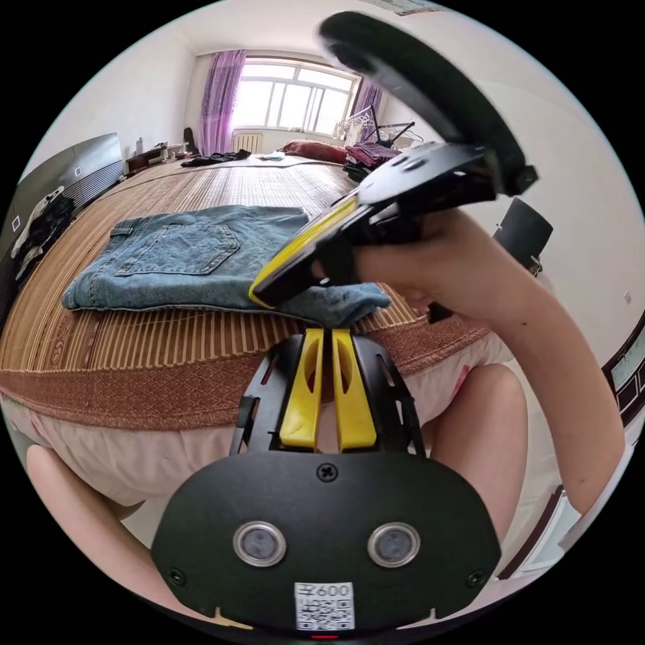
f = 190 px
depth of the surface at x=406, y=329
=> Roughly 34.4 cm.
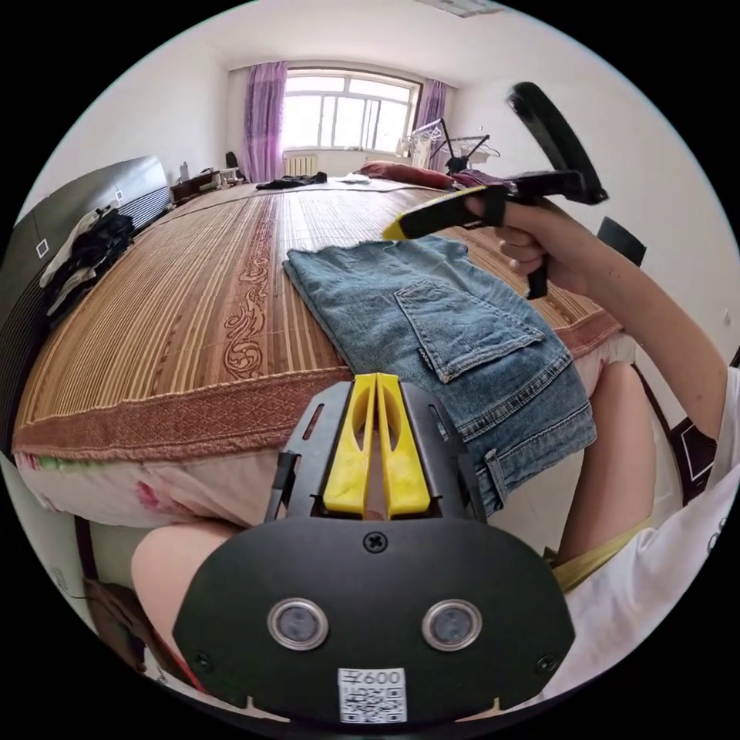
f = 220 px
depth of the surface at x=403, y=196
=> Roughly 120.0 cm.
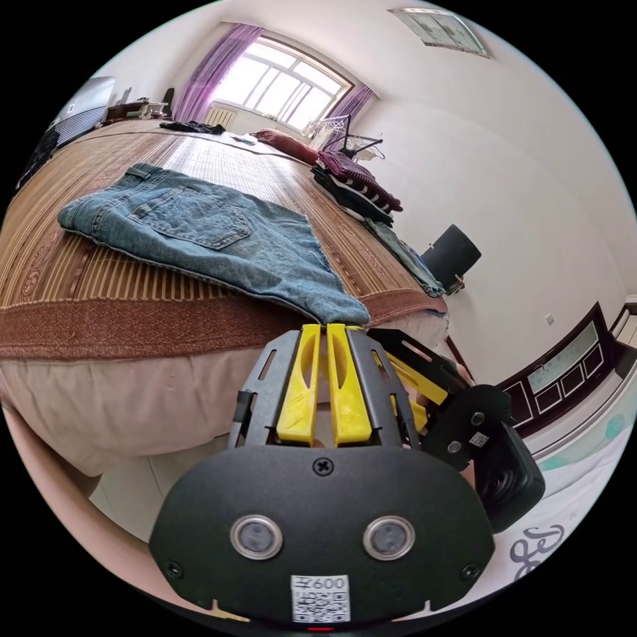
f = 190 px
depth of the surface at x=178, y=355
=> Roughly 21.9 cm.
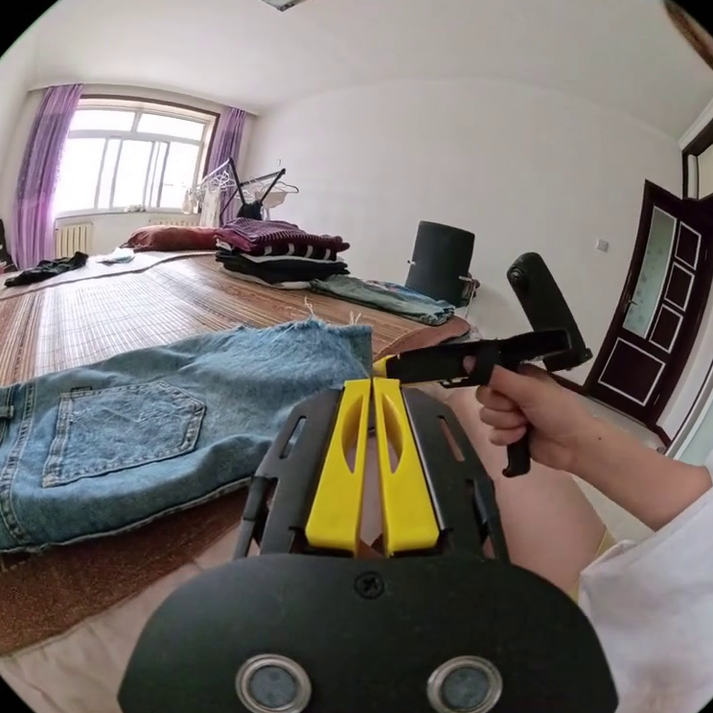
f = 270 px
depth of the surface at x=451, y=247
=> Roughly 290.7 cm.
